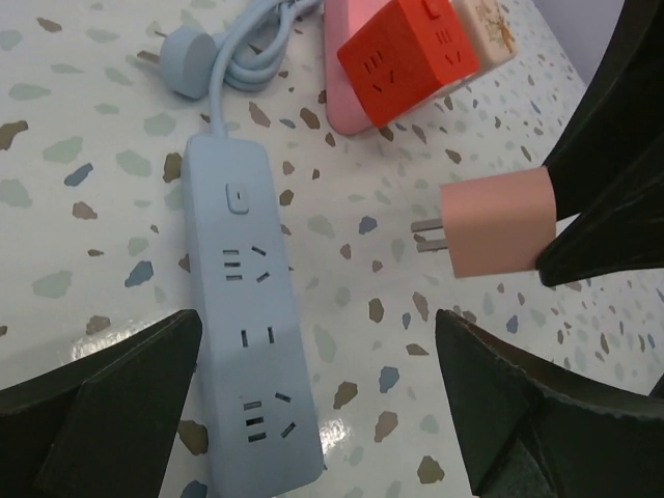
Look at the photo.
> Work out how far the spot at pixel (118,302) is from the camera's viewpoint.
(A) 0.046 m
(B) 0.092 m
(C) 0.023 m
(D) 0.184 m
D
> Estimate how far the spot at pixel (118,302) lies from the spot at pixel (23,422) in the physical scene.
(A) 0.270 m
(B) 0.063 m
(C) 0.031 m
(D) 0.131 m
D
> How much distance separates the camera from the spot at pixel (38,20)?
(A) 0.448 m
(B) 0.104 m
(C) 0.929 m
(D) 0.216 m
D
> Which is the more faraway one, the spot at pixel (277,113) or the spot at pixel (23,422)?
(A) the spot at pixel (23,422)
(B) the spot at pixel (277,113)
B
> does the spot at pixel (636,92) sit further than 0.4 m away from the lens
(A) No
(B) Yes
A
> Length of the straight line joining the spot at pixel (332,291) and the spot at pixel (277,113)?
(A) 0.129 m
(B) 0.035 m
(C) 0.067 m
A
> What's the distance to the spot at pixel (378,260) from the camera position?
(A) 0.174 m
(B) 0.274 m
B
> Looking at this photo, what's the depth of the spot at pixel (332,291)?
(A) 0.246 m
(B) 0.526 m
A
